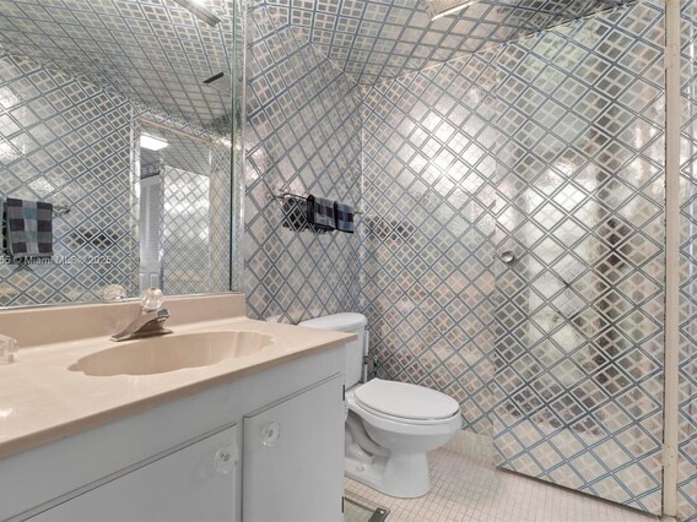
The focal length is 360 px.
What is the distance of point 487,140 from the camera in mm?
2020

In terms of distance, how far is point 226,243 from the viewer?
1.55 metres

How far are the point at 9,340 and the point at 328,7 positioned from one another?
1.81m

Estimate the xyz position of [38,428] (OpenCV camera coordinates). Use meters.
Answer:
(-0.43, 0.23, 0.49)

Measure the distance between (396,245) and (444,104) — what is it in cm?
90

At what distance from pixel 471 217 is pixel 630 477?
1.43 metres

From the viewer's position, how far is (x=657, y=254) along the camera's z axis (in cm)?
162

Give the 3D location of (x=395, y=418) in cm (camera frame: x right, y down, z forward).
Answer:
(21, 70, 159)

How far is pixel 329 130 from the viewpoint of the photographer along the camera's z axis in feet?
6.97

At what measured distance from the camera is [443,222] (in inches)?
85.0

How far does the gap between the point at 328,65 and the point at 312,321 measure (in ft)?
4.93

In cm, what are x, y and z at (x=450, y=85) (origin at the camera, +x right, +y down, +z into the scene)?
(61, -105, 214)

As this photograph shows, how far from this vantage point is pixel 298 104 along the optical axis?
1.89m

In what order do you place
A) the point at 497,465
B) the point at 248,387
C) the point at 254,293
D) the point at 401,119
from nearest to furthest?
the point at 248,387
the point at 254,293
the point at 497,465
the point at 401,119

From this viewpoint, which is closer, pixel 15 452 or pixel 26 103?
pixel 15 452

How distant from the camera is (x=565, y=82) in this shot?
1.82m

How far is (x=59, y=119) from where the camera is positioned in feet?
3.38

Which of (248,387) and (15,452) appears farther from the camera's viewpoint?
(248,387)

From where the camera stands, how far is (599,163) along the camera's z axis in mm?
1738

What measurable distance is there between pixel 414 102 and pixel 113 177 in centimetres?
177

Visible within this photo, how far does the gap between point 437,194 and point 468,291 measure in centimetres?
61

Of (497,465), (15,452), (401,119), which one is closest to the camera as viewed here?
(15,452)

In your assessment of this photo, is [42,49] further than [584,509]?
No
